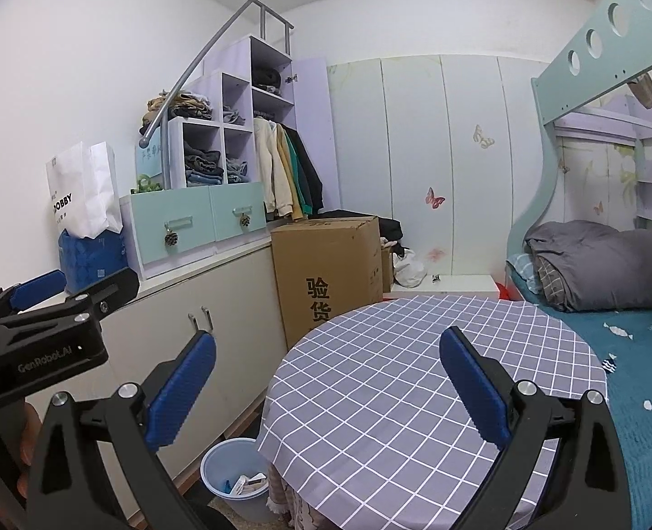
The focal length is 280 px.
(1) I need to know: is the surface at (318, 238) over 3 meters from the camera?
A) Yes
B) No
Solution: B) No
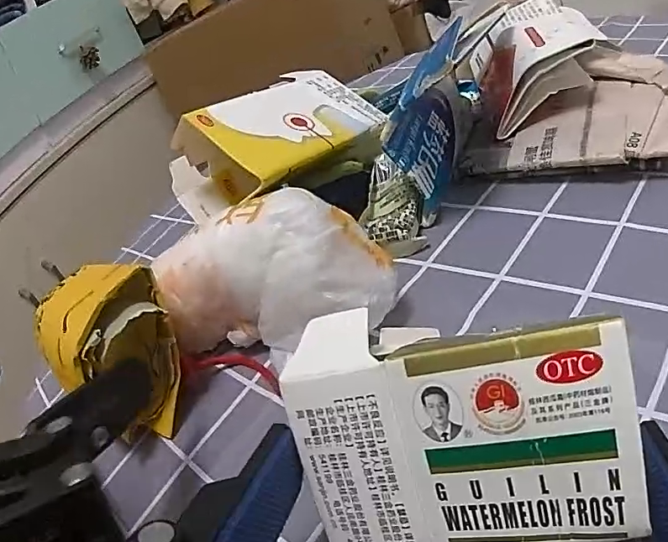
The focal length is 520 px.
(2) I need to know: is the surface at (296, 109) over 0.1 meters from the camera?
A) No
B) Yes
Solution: B) Yes
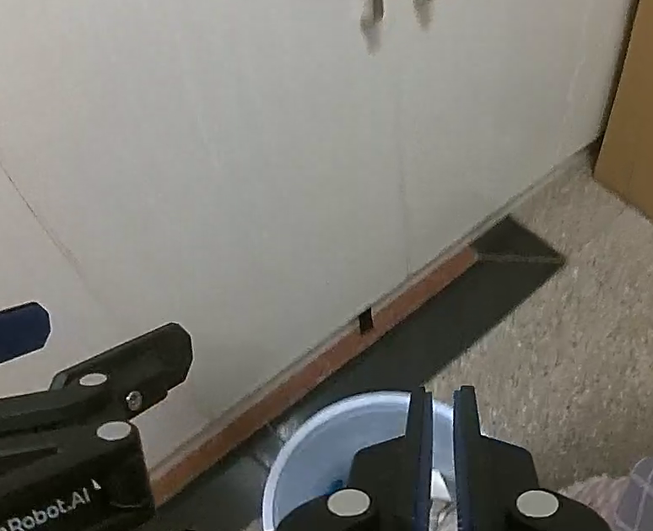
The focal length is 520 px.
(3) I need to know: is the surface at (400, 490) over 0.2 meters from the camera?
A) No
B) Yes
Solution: A) No
